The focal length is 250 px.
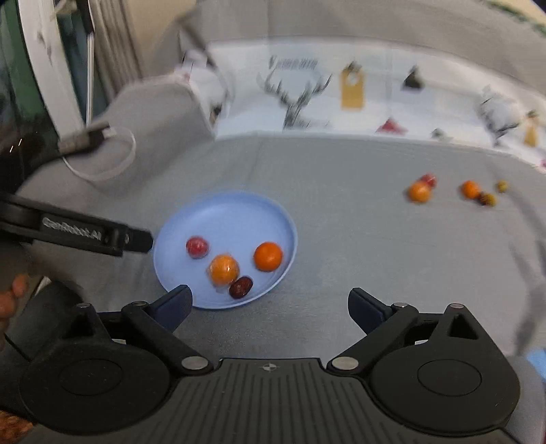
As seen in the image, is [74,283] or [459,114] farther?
[459,114]

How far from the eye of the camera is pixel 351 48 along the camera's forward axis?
51.3 centimetres

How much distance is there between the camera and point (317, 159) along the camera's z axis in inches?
19.72

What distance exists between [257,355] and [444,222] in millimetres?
356

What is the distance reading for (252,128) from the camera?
611 millimetres

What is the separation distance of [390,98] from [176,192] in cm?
57.3

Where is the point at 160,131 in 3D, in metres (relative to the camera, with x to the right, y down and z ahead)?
(-0.208, -0.185, 0.426)

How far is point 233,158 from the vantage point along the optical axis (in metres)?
0.524

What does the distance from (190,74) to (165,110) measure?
17.5cm

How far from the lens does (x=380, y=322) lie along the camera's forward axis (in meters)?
0.094

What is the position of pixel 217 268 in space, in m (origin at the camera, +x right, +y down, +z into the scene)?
(-0.064, 0.048, 0.302)

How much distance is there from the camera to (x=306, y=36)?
52.3 cm

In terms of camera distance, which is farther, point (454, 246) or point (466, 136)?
point (466, 136)

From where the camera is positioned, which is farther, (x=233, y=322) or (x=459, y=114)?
(x=459, y=114)

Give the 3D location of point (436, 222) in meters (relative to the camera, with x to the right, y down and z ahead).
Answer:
(0.276, -0.011, 0.359)

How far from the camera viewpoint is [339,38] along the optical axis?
50.7 cm

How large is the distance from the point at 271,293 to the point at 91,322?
10.06 inches

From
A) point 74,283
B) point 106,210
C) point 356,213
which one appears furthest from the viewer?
point 356,213

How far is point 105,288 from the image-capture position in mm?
270

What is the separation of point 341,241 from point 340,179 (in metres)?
0.147

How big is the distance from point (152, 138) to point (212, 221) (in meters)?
0.196

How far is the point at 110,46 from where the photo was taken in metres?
0.560

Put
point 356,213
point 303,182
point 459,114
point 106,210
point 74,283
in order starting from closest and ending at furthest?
point 74,283 < point 106,210 < point 356,213 < point 303,182 < point 459,114
